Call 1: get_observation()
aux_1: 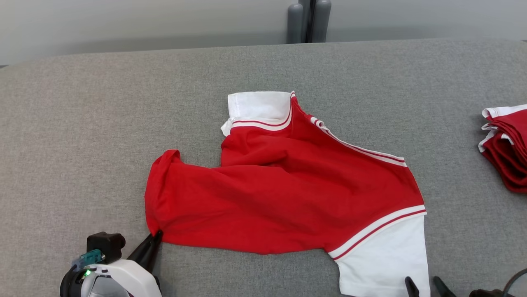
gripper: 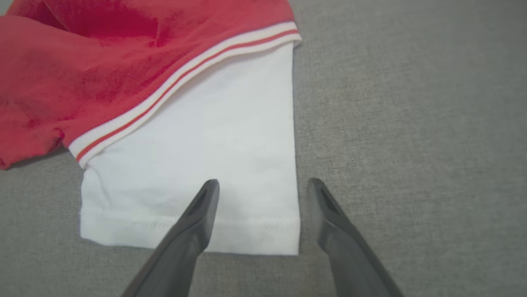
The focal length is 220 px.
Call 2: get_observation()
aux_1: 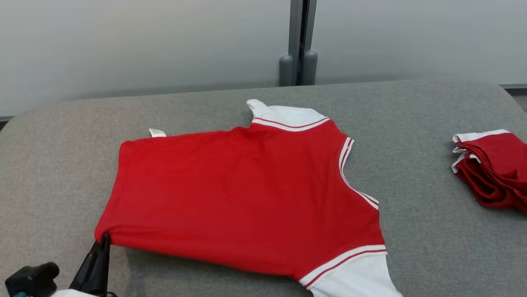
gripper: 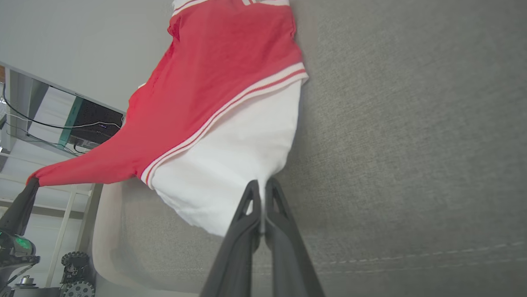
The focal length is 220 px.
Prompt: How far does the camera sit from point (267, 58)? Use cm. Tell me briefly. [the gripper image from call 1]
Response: The camera sees point (267, 58) at a depth of 14.1 cm.

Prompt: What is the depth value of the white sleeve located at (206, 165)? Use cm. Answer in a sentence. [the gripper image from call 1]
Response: The depth of the white sleeve located at (206, 165) is 12.3 cm.

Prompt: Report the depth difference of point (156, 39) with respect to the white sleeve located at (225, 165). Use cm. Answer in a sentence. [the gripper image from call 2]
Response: The additional distance from the camera to point (156, 39), beyond the white sleeve located at (225, 165), is 65.0 cm.

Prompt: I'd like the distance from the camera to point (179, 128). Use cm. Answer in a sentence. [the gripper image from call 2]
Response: The distance between the camera and point (179, 128) comes out to 20.7 cm.

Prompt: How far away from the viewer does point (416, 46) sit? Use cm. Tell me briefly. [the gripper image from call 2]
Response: The distance from the camera to point (416, 46) is 12.6 cm.

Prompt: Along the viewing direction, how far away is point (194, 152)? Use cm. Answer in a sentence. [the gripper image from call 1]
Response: Seen from the camera, point (194, 152) lies at a depth of 12.7 cm.

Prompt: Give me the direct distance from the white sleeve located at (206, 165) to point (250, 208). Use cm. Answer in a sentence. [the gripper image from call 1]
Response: The distance from the white sleeve located at (206, 165) to point (250, 208) is 3.5 cm.

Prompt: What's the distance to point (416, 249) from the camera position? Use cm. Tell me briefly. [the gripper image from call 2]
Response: Point (416, 249) has a depth from the camera of 9.9 cm.

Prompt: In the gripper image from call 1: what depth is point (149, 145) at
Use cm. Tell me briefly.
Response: Looking through the camera, point (149, 145) is about 13.3 cm away.

